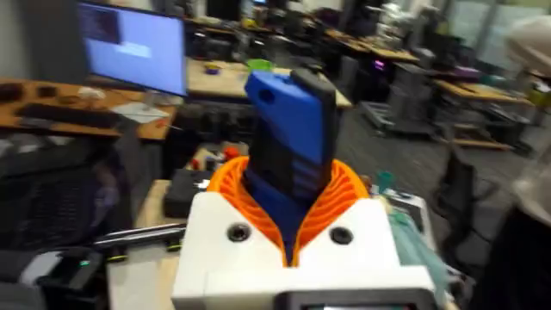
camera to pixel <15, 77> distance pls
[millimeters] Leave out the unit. 2879
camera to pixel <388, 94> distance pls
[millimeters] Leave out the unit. 5460
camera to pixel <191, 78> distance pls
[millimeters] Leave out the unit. 2577
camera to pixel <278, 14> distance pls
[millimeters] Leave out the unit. 6146
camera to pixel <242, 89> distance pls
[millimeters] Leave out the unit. 2485
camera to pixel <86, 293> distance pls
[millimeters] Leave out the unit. 427
